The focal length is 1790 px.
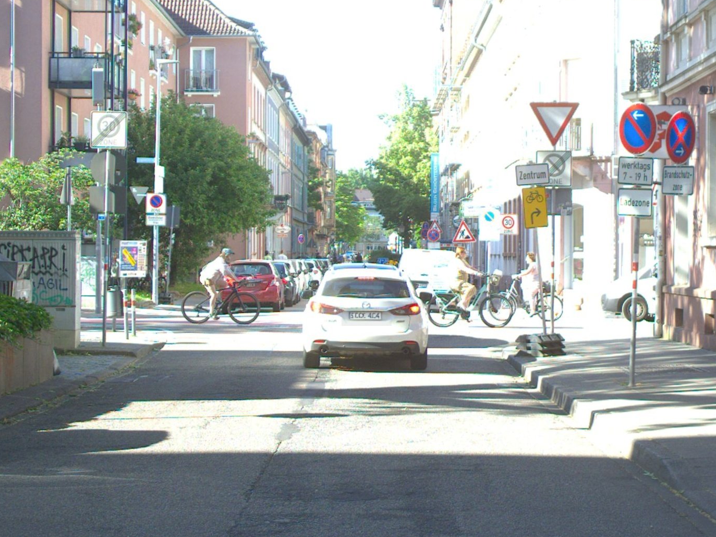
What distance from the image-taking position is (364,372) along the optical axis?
83.1 ft

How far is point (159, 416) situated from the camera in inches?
722

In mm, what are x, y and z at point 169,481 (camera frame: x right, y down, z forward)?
(-1349, 1513, 12777)

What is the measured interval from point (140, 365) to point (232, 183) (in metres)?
37.2

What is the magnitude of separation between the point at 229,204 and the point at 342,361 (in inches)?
1511

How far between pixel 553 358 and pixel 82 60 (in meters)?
30.5

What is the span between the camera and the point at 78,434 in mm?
16498

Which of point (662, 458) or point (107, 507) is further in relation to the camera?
point (662, 458)

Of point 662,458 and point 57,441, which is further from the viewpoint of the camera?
point 57,441

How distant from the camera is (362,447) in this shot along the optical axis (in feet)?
50.0

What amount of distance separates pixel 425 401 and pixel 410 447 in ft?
17.1

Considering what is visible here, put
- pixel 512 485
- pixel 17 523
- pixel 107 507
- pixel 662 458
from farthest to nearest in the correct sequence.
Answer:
pixel 662 458
pixel 512 485
pixel 107 507
pixel 17 523

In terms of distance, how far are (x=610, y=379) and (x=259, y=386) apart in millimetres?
4373

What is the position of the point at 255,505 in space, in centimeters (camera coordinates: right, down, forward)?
(-66, 152, 1154)

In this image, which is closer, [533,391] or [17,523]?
[17,523]

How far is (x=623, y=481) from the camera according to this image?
1302cm

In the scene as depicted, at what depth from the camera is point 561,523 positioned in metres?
10.8

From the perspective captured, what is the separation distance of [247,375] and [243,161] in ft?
130

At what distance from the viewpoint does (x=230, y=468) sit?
1358cm

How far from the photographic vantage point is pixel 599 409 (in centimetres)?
1800

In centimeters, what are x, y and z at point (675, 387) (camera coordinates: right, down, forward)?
(356, 133, 1998)

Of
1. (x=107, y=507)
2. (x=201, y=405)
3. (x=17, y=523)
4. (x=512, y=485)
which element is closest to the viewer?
(x=17, y=523)

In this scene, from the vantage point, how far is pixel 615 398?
19093 mm
